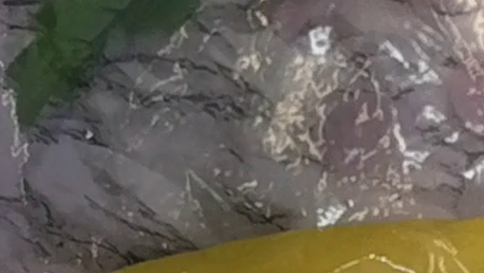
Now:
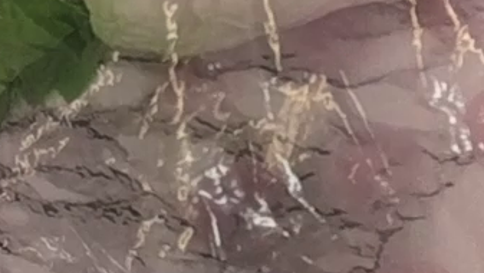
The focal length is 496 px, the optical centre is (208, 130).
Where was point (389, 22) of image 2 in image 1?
out of view
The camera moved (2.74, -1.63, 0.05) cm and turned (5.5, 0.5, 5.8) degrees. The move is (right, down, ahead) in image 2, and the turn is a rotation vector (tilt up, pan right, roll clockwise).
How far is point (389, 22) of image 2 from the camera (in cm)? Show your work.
In image 1: out of view, so can't triangulate
Depth by eye ≈ 14.0 cm
